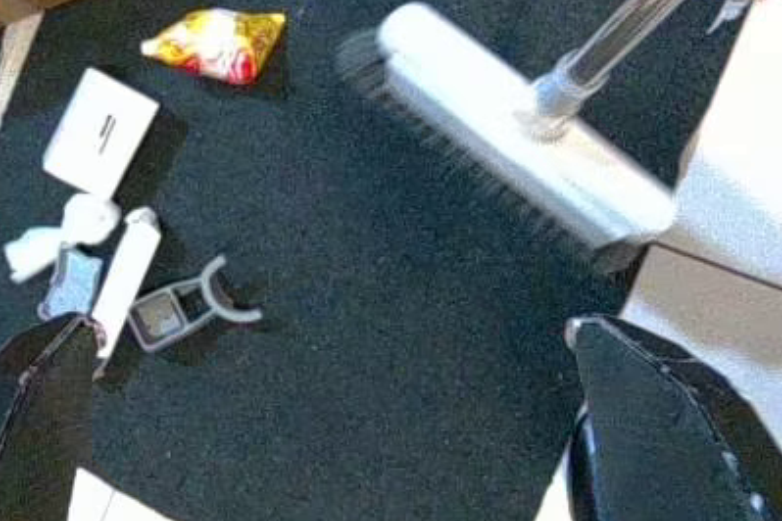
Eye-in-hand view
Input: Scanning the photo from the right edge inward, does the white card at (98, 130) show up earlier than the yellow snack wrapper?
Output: no
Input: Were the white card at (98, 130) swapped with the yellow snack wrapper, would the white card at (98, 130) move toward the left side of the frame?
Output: no
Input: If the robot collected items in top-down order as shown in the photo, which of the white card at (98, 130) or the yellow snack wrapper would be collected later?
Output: the white card
